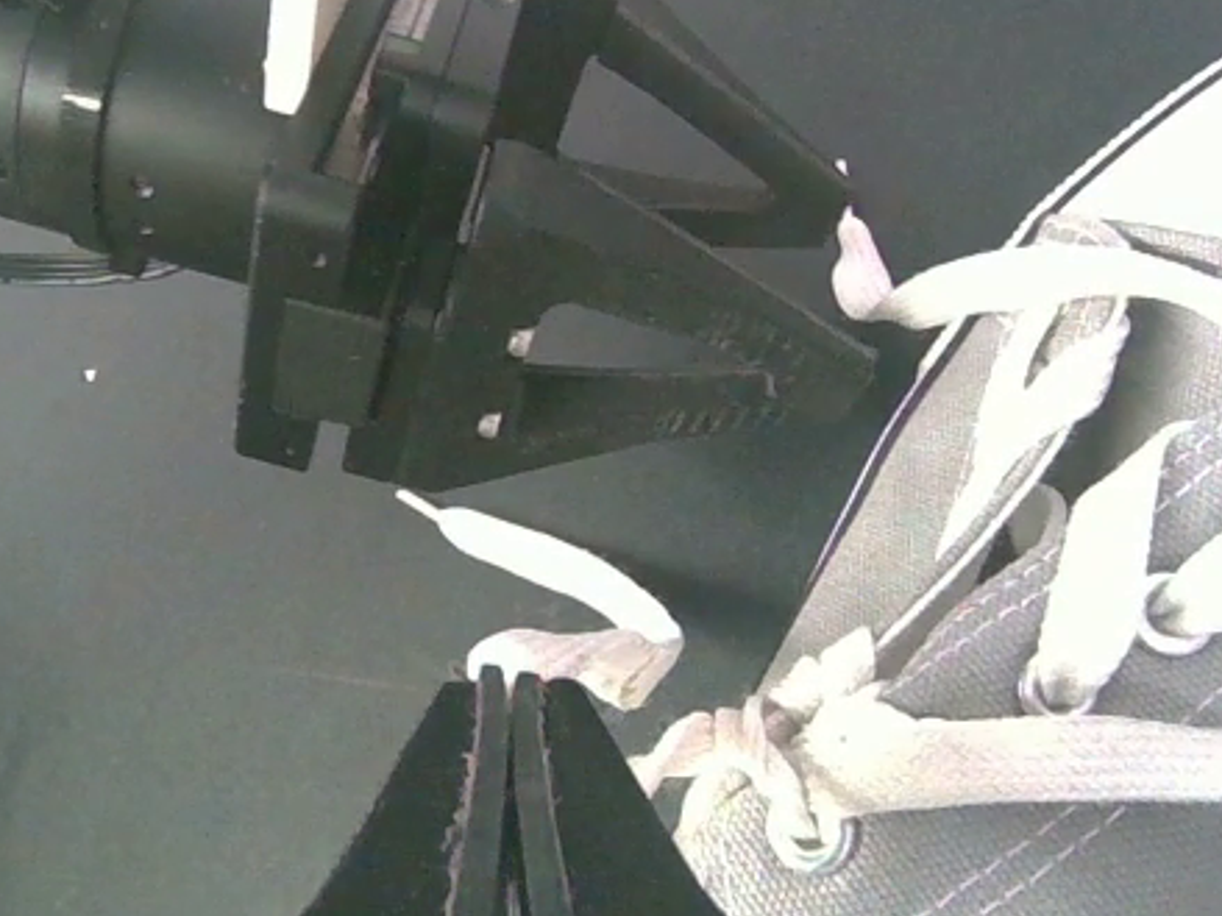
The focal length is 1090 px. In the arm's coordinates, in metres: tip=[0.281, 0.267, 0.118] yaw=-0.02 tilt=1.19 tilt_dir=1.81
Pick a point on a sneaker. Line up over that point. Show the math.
Sneaker: pixel (1061, 714)
Going straight down, the gripper lands at: (739, 855)
Error right in the image ≈ 0.038 m
Error up in the image ≈ 0.012 m
Image right, in the arm's axes = (cos(yaw), sin(yaw)) = (cos(-0.02), sin(-0.02)) = (1.000, -0.020)
Image up, in the arm's axes = (-sin(yaw), cos(yaw)) = (0.020, 1.000)
Move = error right × image right + error up × image up = 0.038 × (1.000, -0.020) + 0.012 × (0.020, 1.000) = (0.038, 0.011) m
New position = tip + move = (0.281, 0.267) + (0.038, 0.011) = (0.319, 0.278) m
Length of the move = √(0.038² + 0.011²) = 0.040 m
Lined up before moving (within 0.02 m)? 0.040 ≥ 0.02, so no
